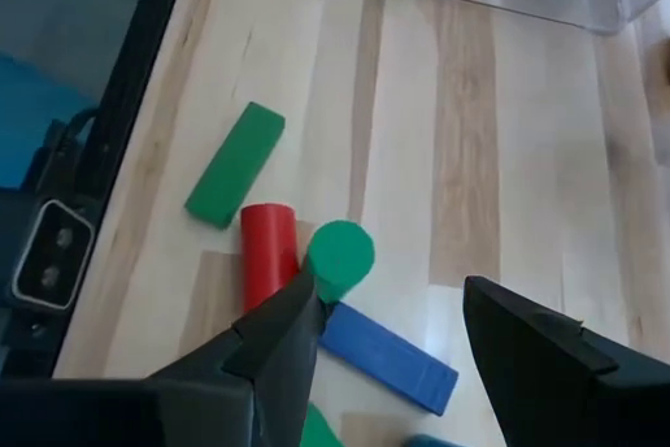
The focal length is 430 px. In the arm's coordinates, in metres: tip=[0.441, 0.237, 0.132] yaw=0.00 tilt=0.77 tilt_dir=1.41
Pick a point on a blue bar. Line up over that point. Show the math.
Blue bar: pixel (386, 357)
Where the gripper would land: (341, 342)
Error right in the image ≈ 0.023 m
Error up in the image ≈ -0.007 m
Image right, in the arm's axes = (cos(yaw), sin(yaw)) = (cos(0.00), sin(0.00)) = (1.000, 0.000)
Image up, in the arm's axes = (-sin(yaw), cos(yaw)) = (0.000, 1.000)
Move = error right × image right + error up × image up = 0.023 × (1.000, 0.000) + (-0.007) × (0.000, 1.000) = (0.023, -0.007) m
New position = tip + move = (0.441, 0.237) + (0.023, -0.007) = (0.464, 0.230) m
Length of the move = √(0.023² + (-0.007)²) = 0.024 m
Lined up before moving (within 0.02 m)? 0.024 ≥ 0.02, so no
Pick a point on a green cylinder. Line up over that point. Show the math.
Green cylinder: pixel (340, 255)
Where the gripper would land: (341, 342)
Error right in the image ≈ -0.007 m
Error up in the image ≈ 0.032 m
Image right, in the arm's axes = (cos(yaw), sin(yaw)) = (cos(0.00), sin(0.00)) = (1.000, 0.000)
Image up, in the arm's axes = (-sin(yaw), cos(yaw)) = (0.000, 1.000)
Move = error right × image right + error up × image up = -0.007 × (1.000, 0.000) + 0.032 × (0.000, 1.000) = (-0.007, 0.032) m
New position = tip + move = (0.441, 0.237) + (-0.007, 0.032) = (0.434, 0.269) m
Length of the move = √((-0.007)² + 0.032²) = 0.033 m
Lined up before moving (within 0.02 m)? 0.033 ≥ 0.02, so no
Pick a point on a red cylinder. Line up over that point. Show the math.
Red cylinder: pixel (268, 248)
Where the gripper would land: (341, 342)
Error right in the image ≈ -0.040 m
Error up in the image ≈ 0.043 m
Image right, in the arm's axes = (cos(yaw), sin(yaw)) = (cos(0.00), sin(0.00)) = (1.000, 0.000)
Image up, in the arm's axes = (-sin(yaw), cos(yaw)) = (0.000, 1.000)
Move = error right × image right + error up × image up = -0.040 × (1.000, 0.000) + 0.043 × (0.000, 1.000) = (-0.040, 0.043) m
New position = tip + move = (0.441, 0.237) + (-0.040, 0.043) = (0.401, 0.280) m
Length of the move = √((-0.040)² + 0.043²) = 0.059 m
Lined up before moving (within 0.02 m)? 0.059 ≥ 0.02, so no
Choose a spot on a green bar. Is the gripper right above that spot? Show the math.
Green bar: pixel (234, 164)
Where the gripper would land: (341, 342)
Error right in the image ≈ -0.063 m
Error up in the image ≈ 0.094 m
Image right, in the arm's axes = (cos(yaw), sin(yaw)) = (cos(0.00), sin(0.00)) = (1.000, 0.000)
Image up, in the arm's axes = (-sin(yaw), cos(yaw)) = (0.000, 1.000)
Move = error right × image right + error up × image up = -0.063 × (1.000, 0.000) + 0.094 × (0.000, 1.000) = (-0.063, 0.094) m
New position = tip + move = (0.441, 0.237) + (-0.063, 0.094) = (0.378, 0.331) m
Length of the move = √((-0.063)² + 0.094²) = 0.113 m
Lined up (within 0.02 m)? 0.113 ≥ 0.02, so no
